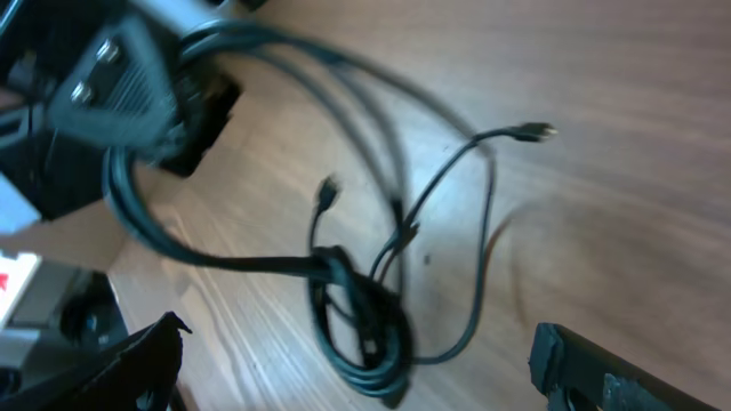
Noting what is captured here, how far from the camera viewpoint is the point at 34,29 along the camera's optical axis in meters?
0.165

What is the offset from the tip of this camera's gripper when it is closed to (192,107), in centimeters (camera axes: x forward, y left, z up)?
(4.3, 6.3, 7.1)

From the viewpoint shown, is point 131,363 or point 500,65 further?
point 500,65

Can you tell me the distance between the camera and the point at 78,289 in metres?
2.023

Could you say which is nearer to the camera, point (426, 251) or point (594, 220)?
point (594, 220)

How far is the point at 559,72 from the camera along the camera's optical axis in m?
0.366

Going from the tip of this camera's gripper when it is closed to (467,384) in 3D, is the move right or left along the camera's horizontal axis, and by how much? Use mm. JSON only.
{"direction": "right", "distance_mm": 92}

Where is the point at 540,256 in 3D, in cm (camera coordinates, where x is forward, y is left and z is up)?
(32.1, -15.6, -4.5)

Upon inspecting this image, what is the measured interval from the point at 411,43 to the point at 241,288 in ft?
1.390

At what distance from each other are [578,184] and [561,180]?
0.014 meters

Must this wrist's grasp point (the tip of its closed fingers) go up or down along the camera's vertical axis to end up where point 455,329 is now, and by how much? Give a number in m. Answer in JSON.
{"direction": "down", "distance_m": 0.081}

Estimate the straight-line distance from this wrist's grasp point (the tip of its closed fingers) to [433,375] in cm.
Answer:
28.2

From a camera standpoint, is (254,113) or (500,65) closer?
(500,65)

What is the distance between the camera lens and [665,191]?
0.283 m

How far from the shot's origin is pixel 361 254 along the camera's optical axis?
17.17 inches

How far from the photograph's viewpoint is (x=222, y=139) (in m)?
0.732

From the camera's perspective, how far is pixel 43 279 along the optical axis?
1.944 meters

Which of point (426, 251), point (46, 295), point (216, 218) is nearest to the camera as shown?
point (426, 251)

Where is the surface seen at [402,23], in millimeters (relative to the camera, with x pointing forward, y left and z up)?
(531, -59, 261)

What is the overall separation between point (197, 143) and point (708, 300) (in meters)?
0.347

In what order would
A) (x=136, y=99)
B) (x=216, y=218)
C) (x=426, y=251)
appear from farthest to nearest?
(x=216, y=218)
(x=426, y=251)
(x=136, y=99)

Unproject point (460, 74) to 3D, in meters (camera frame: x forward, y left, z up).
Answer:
(0.438, -0.118, 0.154)

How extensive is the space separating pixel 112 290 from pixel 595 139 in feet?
3.046

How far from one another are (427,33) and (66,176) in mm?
434

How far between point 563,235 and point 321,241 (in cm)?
28.0

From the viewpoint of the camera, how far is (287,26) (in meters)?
0.731

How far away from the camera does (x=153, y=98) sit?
0.461 feet
